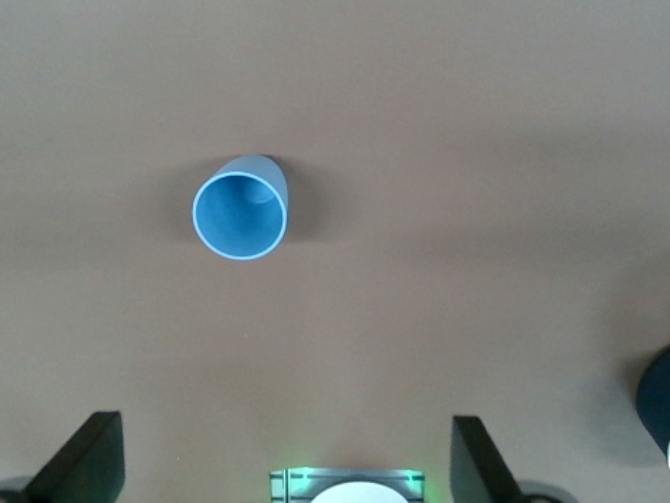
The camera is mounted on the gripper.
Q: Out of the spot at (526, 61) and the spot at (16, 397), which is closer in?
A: Pretty sure it's the spot at (526, 61).
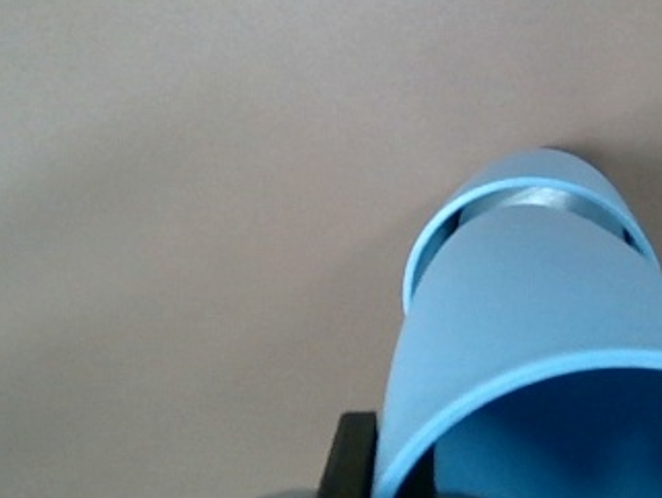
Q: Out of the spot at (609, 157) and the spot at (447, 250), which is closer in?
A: Pretty sure it's the spot at (447, 250).
